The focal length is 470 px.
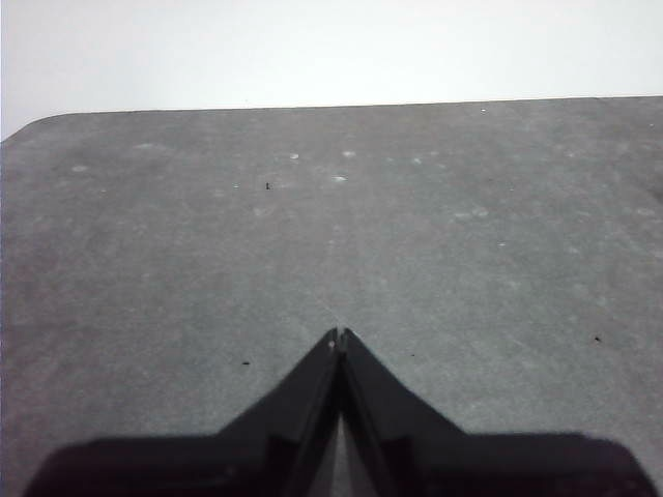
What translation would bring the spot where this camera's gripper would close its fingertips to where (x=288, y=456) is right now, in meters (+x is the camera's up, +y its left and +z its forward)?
(-0.003, 0.007, -0.065)

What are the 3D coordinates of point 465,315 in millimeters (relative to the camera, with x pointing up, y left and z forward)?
(-45, -85, 319)

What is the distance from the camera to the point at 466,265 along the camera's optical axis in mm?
368

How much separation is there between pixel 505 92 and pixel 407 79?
0.16m

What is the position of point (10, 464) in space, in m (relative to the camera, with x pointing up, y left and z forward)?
(-0.105, 0.159, 0.227)

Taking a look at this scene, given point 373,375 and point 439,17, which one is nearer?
point 373,375

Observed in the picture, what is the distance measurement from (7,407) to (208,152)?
38.0cm

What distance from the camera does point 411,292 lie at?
0.34 meters

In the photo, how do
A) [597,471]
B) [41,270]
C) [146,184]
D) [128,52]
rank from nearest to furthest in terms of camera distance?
[597,471], [41,270], [146,184], [128,52]

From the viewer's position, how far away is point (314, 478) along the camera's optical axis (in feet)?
0.30

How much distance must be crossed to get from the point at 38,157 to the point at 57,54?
0.20 m

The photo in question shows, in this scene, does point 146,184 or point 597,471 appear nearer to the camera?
point 597,471

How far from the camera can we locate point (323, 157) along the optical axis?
56.2 cm

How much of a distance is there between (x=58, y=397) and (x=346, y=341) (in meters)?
0.22

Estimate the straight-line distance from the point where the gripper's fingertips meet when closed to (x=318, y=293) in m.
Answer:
0.21

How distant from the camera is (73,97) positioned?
69.7 cm

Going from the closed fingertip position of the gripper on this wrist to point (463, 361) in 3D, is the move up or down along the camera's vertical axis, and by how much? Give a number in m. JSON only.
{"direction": "down", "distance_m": 0.041}

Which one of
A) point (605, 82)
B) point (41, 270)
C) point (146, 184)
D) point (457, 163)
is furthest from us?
point (605, 82)

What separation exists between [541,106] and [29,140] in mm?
726

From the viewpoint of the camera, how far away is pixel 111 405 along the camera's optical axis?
258 millimetres

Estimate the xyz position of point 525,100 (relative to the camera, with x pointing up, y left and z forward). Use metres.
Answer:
(0.235, -0.295, 0.748)

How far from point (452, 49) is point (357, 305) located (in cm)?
53.0

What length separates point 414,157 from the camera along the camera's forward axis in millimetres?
560

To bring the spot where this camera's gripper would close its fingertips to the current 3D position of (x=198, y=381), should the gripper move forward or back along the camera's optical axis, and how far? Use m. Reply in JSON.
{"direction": "forward", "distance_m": 0.139}

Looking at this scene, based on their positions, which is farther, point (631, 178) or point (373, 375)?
point (631, 178)

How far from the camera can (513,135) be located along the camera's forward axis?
61.9 centimetres

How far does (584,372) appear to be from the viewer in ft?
0.91
